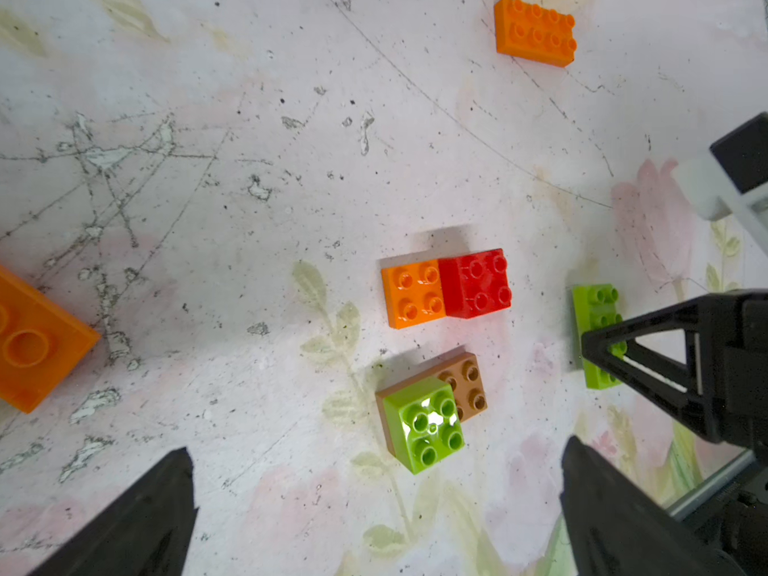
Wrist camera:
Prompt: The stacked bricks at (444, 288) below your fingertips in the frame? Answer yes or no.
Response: No.

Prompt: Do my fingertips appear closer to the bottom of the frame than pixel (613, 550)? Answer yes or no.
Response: No.

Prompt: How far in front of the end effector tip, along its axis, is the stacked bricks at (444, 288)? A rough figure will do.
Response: 12 centimeters.

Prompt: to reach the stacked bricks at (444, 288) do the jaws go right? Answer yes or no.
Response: Yes.

